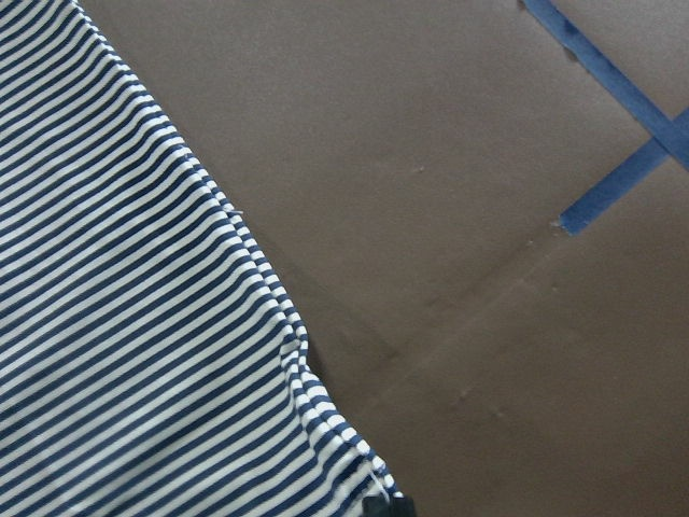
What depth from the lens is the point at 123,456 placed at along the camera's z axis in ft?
0.619

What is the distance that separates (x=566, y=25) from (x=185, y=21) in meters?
0.171

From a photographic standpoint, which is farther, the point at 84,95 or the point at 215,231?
the point at 84,95

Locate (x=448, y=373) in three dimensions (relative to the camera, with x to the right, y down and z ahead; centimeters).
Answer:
(4.0, 4.6, 19.5)

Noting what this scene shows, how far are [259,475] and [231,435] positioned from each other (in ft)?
0.059

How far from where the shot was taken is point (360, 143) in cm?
21.4

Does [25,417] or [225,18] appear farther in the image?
[225,18]

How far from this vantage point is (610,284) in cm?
19.7

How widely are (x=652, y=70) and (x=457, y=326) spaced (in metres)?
0.138

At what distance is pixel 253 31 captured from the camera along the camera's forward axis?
0.226 m

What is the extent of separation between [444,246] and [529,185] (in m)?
0.043

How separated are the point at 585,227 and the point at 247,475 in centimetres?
16.3

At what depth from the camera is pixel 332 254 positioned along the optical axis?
20.6 centimetres

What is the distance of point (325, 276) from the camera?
0.205 metres

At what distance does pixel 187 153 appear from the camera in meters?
0.215

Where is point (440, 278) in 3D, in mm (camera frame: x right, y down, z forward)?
(38, 9, 201)

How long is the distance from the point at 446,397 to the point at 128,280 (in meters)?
0.137

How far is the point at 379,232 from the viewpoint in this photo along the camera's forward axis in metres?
0.206

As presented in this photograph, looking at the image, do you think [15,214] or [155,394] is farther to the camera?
[15,214]

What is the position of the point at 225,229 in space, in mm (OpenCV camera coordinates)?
(-49, -11, 203)

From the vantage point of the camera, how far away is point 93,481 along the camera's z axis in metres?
0.187
